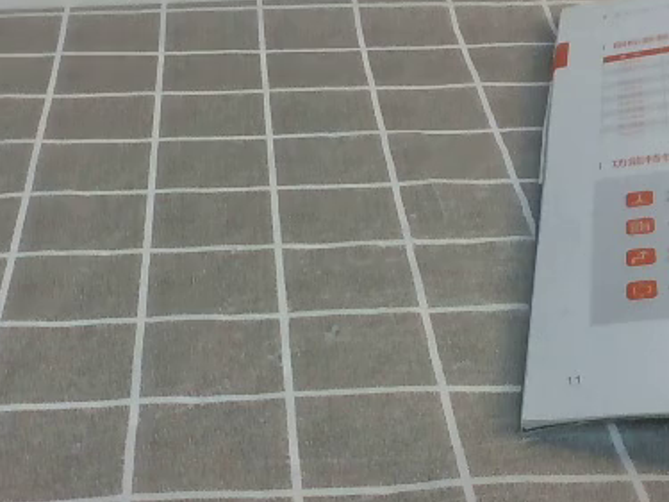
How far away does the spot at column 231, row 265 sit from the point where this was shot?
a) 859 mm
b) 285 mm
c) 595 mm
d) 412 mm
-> d
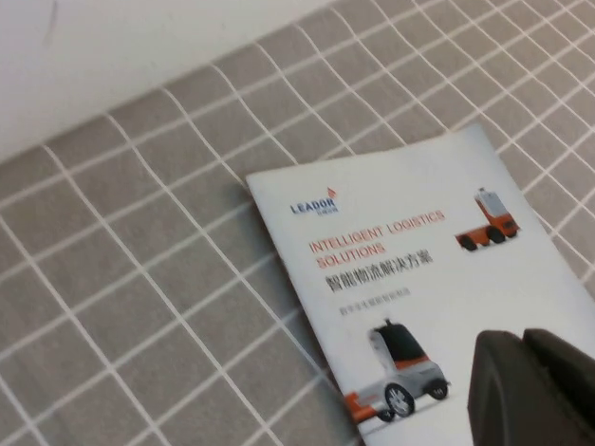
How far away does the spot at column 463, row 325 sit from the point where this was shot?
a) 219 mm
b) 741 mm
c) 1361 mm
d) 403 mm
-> d
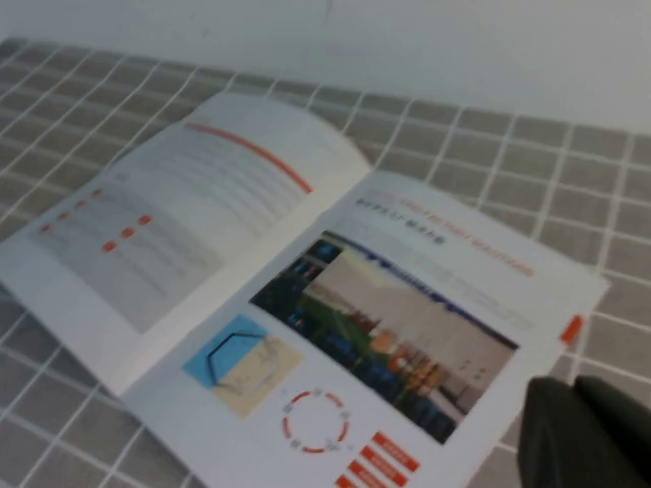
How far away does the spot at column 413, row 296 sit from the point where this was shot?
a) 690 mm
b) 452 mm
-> b
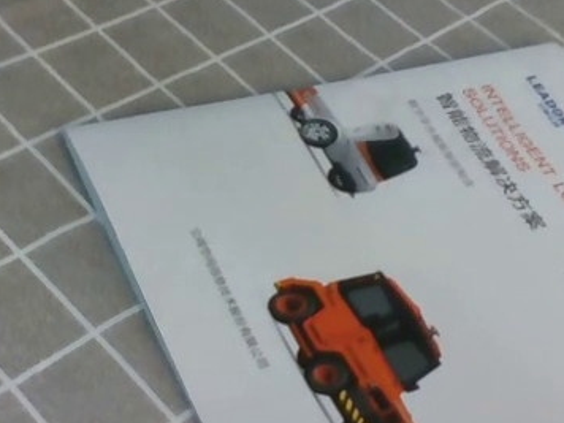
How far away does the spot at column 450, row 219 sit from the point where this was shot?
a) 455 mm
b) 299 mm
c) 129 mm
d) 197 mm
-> a
